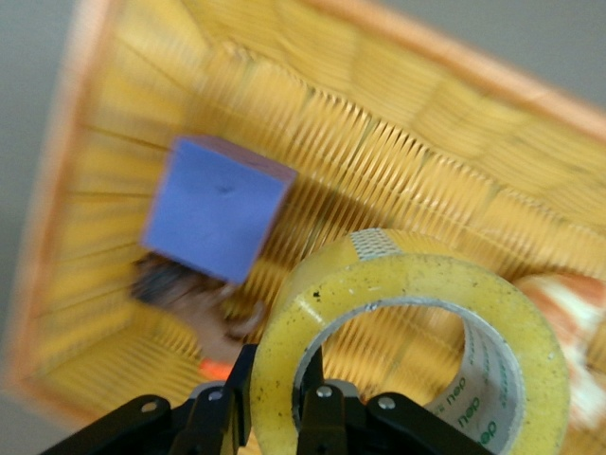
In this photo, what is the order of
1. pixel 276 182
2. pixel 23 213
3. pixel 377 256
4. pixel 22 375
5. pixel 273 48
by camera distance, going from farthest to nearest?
pixel 23 213 → pixel 22 375 → pixel 273 48 → pixel 276 182 → pixel 377 256

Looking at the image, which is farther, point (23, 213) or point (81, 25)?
point (23, 213)

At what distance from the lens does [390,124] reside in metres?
0.222

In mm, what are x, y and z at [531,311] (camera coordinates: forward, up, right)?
(115, -26, 72)

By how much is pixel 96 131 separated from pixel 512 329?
0.212 metres

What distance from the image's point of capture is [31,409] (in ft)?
1.001

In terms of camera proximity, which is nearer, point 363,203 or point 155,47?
point 155,47

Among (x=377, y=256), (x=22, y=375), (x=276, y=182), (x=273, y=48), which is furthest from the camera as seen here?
(x=22, y=375)

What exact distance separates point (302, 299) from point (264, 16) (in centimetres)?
14.2

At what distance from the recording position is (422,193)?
23.2 cm

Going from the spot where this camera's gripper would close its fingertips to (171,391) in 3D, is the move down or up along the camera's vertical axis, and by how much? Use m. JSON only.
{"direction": "down", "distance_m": 0.054}

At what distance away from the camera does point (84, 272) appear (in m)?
0.229

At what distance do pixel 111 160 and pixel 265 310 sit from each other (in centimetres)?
13.7

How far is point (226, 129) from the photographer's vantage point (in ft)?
0.771

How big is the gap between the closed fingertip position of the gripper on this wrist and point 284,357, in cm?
4.3

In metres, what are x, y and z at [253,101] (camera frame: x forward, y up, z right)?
(0.228, 0.079, -0.032)

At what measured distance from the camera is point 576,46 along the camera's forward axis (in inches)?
8.23

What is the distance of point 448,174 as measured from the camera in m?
0.228

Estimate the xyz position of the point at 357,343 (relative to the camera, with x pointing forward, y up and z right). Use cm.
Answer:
(26.0, -8.1, 3.7)

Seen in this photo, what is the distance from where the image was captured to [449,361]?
0.254 m

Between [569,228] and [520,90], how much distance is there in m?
0.115

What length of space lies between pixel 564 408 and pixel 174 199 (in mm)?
183

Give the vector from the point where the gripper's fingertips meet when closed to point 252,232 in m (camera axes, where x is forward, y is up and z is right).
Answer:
(0.025, 0.058, -0.016)

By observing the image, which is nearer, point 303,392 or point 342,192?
point 303,392

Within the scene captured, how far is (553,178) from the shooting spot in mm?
196

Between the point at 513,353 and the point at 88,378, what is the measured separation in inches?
9.94

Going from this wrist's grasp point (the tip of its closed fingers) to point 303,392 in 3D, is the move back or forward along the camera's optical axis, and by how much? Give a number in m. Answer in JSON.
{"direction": "back", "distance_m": 0.036}
